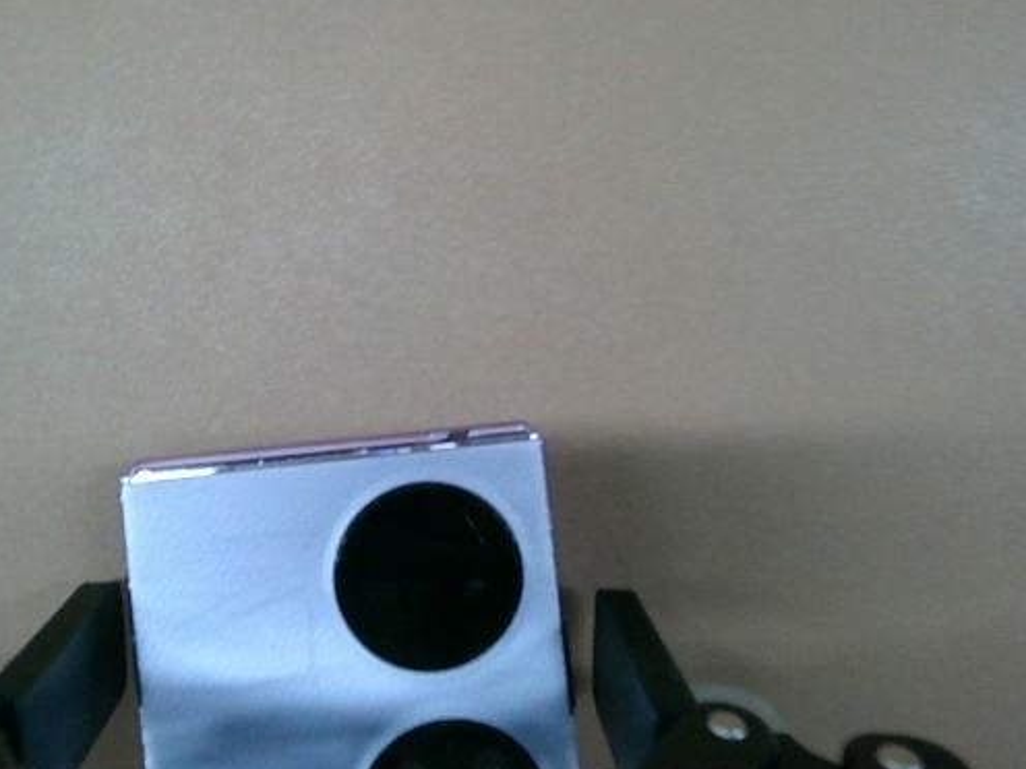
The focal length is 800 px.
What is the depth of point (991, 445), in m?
0.156
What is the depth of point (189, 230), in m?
0.156
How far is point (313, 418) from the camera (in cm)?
15.4
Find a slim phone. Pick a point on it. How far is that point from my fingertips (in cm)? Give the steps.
Where the fingertips would meet: pixel (366, 608), depth ≈ 16.4 cm
Slim phone: pixel (352, 635), depth ≈ 13.2 cm
Ahead = object depth − fingertip depth = 13.2 − 16.4 = -3.2 cm
Right of the fingertips ≈ 0.0 cm
Down from the fingertips ≈ -0.7 cm
Straight-line distance = √(ahead² + right² + down²) = √((-3.2)² + 0.0² + (-0.7)²) = 3.3 cm
